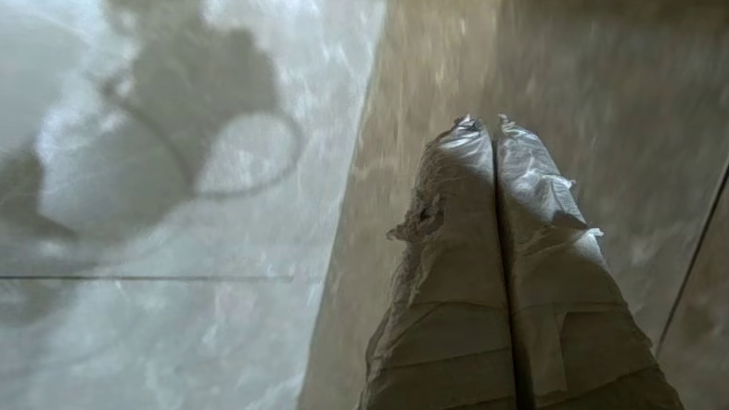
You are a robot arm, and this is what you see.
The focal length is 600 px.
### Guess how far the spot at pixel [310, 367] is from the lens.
Approximately 0.780 m

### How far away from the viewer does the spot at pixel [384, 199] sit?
Approximately 0.641 m

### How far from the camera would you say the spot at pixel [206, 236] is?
Approximately 0.620 m

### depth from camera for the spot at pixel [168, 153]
Approximately 0.575 m

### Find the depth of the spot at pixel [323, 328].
Approximately 0.749 m

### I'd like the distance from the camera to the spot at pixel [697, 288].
Approximately 0.300 m

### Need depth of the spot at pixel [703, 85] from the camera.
Approximately 0.302 m

